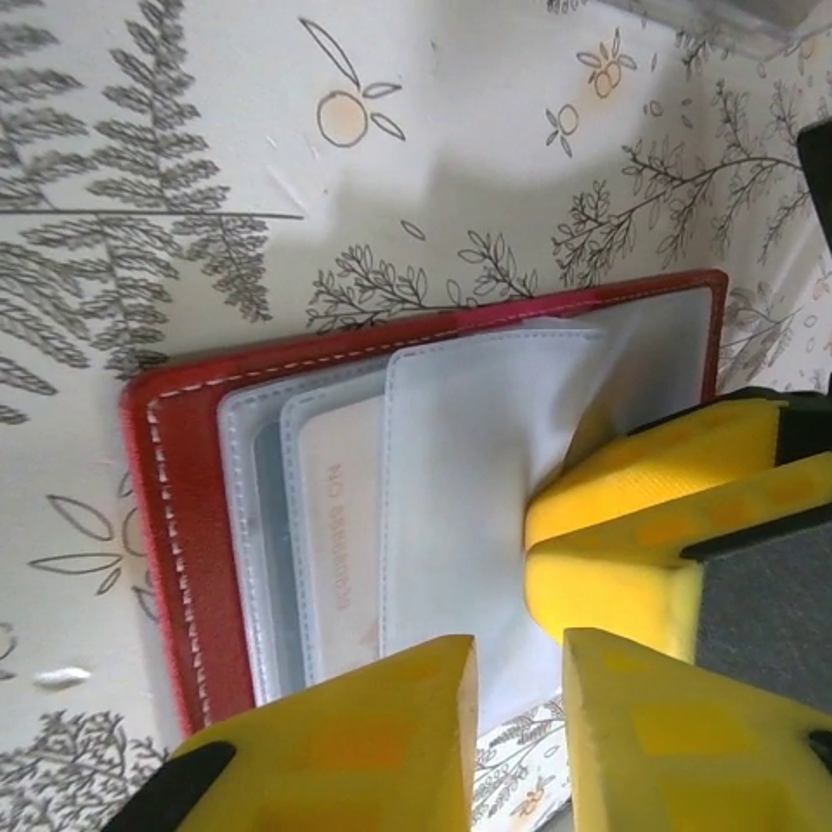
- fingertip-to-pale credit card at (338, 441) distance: 4.7cm.
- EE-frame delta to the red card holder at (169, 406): Left: 4.8cm, up: 3.3cm, forward: 1.4cm.
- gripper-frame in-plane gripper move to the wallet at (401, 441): Left: 2.1cm, up: 1.4cm.
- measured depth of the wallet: 12.3cm.
